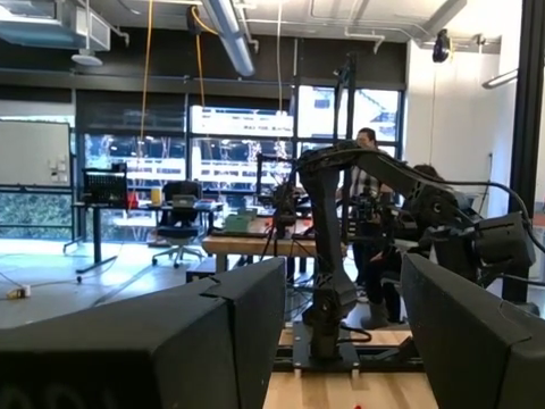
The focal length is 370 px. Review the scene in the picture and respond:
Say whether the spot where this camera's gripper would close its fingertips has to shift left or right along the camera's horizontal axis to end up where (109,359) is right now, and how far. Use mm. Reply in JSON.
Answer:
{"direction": "left", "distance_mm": 38}

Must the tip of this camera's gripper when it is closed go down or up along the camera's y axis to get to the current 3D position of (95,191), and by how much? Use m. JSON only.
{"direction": "up", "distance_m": 0.159}

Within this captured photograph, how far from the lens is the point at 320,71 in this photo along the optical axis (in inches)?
185.21

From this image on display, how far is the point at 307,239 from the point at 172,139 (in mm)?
3260

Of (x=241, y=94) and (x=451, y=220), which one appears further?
(x=241, y=94)

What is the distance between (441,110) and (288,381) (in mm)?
4551

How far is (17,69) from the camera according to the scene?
4.736 m

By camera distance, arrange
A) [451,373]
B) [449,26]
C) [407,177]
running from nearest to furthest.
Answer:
[451,373] < [407,177] < [449,26]

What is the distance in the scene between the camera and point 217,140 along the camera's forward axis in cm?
475.0

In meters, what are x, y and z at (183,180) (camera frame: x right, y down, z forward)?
(-1.096, -0.303, 4.730)

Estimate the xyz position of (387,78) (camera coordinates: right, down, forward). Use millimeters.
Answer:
(1510, -1639, 4680)

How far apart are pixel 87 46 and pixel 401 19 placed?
11.650ft

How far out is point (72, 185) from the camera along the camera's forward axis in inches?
180.20

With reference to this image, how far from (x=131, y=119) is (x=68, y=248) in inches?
67.68

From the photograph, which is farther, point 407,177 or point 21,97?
point 21,97

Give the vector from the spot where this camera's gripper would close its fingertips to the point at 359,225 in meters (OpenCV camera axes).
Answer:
(0.571, 0.123, 2.339)

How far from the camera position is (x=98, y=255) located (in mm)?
4278

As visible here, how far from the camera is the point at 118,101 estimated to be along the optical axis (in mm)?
4763

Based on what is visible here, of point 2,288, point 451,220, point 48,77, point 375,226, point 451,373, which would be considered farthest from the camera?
point 48,77

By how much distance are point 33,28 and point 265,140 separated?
2.815 meters

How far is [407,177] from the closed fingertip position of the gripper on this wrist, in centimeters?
50.3

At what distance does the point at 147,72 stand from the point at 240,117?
4.121 ft

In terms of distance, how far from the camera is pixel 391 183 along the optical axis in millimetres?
587

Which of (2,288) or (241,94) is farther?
(241,94)

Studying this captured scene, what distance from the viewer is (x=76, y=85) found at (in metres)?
4.733

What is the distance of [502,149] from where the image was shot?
4.113m

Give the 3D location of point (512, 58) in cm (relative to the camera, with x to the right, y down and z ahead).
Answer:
(278.9, -169.9, 399.6)
